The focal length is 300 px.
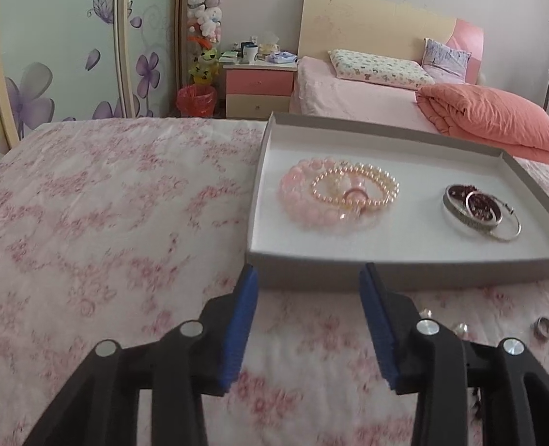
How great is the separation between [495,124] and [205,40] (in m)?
1.754

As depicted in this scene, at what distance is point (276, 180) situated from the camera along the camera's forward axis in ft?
0.898

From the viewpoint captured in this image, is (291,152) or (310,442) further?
(291,152)

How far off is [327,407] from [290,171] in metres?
0.200

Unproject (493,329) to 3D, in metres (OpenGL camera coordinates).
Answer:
(0.152, -0.081, -0.160)

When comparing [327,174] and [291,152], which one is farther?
[291,152]

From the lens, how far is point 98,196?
246 mm

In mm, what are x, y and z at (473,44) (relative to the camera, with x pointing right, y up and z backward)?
(1523, 1380, -1617)

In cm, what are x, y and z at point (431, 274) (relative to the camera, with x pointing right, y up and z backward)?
(10.0, -3.5, -17.1)

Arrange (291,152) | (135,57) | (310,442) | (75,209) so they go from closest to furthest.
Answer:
(310,442)
(75,209)
(291,152)
(135,57)

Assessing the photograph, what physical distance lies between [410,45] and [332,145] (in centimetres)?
203.9

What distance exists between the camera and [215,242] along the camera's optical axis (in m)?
0.216

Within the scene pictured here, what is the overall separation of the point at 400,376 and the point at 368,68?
5.937 ft

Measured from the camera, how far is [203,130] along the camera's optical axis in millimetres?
351

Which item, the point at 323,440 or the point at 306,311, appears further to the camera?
the point at 306,311

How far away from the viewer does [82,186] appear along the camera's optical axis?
256mm

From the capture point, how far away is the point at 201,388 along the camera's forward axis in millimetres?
69

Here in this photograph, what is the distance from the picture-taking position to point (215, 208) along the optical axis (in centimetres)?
24.3

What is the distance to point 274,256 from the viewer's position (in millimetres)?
165

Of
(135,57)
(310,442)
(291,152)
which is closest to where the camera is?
(310,442)

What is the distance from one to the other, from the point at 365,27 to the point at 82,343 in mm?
2207

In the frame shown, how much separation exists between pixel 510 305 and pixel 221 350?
0.221 metres

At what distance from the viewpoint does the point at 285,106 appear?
1818mm
